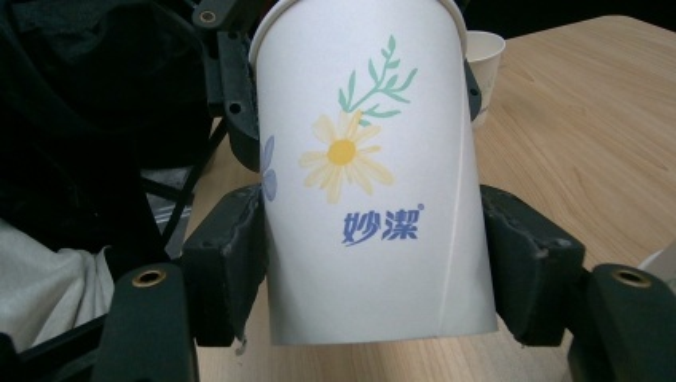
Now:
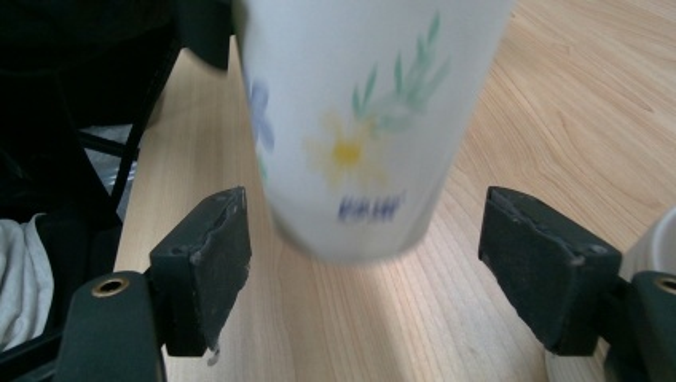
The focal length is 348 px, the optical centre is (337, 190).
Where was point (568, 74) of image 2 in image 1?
[584, 133]
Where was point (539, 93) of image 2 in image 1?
[556, 150]
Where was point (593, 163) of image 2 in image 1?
[609, 216]
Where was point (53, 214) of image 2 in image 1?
[117, 247]
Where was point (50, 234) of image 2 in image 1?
[115, 264]
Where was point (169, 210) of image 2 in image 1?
hidden
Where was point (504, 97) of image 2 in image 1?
[523, 154]
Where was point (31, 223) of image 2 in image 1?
[100, 254]
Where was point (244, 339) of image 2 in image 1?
[280, 365]
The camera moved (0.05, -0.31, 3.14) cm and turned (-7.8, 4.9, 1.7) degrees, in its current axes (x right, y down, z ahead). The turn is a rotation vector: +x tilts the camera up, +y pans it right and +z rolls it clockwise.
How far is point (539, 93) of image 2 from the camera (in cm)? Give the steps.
Same point in image 1: (556, 150)
Lens distortion: small
Without the rotation = (556, 150) rotated by (7.8, -4.9, -1.7) degrees = (520, 98)
Parallax in x = 520 − 539 = -19 px
Pixels from centre = 520 − 337 = 183 px
Depth = (focal length × move right − pixels from centre × move ahead) ÷ parallax = (348 × 0.05 − 183 × 3.14) ÷ (-19) = (17.4 − 574.62) ÷ (-19) = -557.22 ÷ (-19) = 29.3 cm
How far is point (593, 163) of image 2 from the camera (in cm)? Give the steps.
Same point in image 1: (609, 216)
Lens distortion: small
Without the rotation = (609, 216) rotated by (7.8, -4.9, -1.7) degrees = (564, 161)
Parallax in x = 564 − 593 = -29 px
Pixels from centre = 564 − 337 = 227 px
Depth = (focal length × move right − pixels from centre × move ahead) ÷ parallax = (348 × 0.05 − 227 × 3.14) ÷ (-29) = (17.4 − 712.78) ÷ (-29) = -695.38 ÷ (-29) = 24.0 cm
